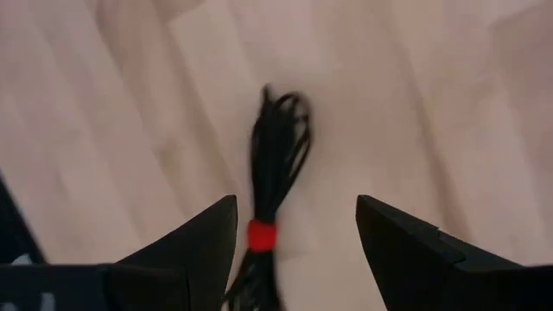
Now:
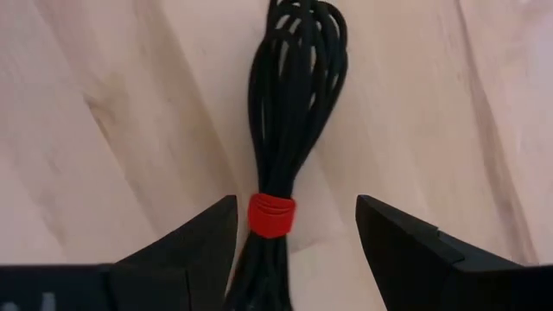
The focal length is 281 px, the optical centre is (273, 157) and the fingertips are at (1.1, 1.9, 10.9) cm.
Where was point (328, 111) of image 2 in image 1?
[301, 164]
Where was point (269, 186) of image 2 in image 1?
[260, 214]
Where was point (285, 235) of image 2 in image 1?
[271, 249]
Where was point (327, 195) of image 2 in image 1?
[304, 222]
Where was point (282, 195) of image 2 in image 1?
[269, 222]
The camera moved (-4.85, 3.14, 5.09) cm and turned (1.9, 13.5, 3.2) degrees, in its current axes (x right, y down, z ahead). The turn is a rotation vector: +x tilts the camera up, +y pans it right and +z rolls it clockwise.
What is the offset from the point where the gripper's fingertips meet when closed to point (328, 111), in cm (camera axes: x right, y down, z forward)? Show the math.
Same point in image 1: (301, 164)
Lens distortion: small
Corrected for the turn = (301, 164) rotated by (-1.9, -13.5, -3.2) degrees = (235, 174)
Shift in x = 235 − 328 = -93 px
Pixels from centre = 235 − 273 = -38 px
Depth = (focal length × move right − pixels from centre × move ahead) ÷ shift = (281 × (-4.85) − (-38) × 5.09) ÷ (-93) = (-1362.85 − (-193.42)) ÷ (-93) = -1169.43 ÷ (-93) = 12.6 cm
Right of the camera = (x − centre x) × depth ÷ focal length = (328 − 273) × 12.6 ÷ 281 = 2.5 cm
Down from the camera = (y − centre y) × depth ÷ focal length = (111 − 157) × 12.6 ÷ 281 = -2.1 cm
Offset = (right, down, depth) − fingertips = (2.5, -2.1, 12.6) − (1.1, 1.9, 10.9) = (1.4, -4.0, 1.7) cm
Is that point where the fingertips would close? no
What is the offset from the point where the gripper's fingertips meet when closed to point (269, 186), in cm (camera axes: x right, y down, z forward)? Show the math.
Same point in image 1: (260, 214)
Lens distortion: small
Corrected for the turn = (260, 214) rotated by (-1.9, -13.5, -3.2) degrees = (195, 229)
Shift in x = 195 − 269 = -74 px
Pixels from centre = 195 − 273 = -78 px
Depth = (focal length × move right − pixels from centre × move ahead) ÷ shift = (281 × (-4.85) − (-78) × 5.09) ÷ (-74) = (-1362.85 − (-397.02)) ÷ (-74) = -965.83 ÷ (-74) = 13.1 cm
Right of the camera = (x − centre x) × depth ÷ focal length = (269 − 273) × 13.1 ÷ 281 = -0.2 cm
Down from the camera = (y − centre y) × depth ÷ focal length = (186 − 157) × 13.1 ÷ 281 = 1.4 cm
Offset = (right, down, depth) − fingertips = (-0.2, 1.4, 13.1) − (1.1, 1.9, 10.9) = (-1.3, -0.5, 2.2) cm
Is that point where the fingertips would close? no
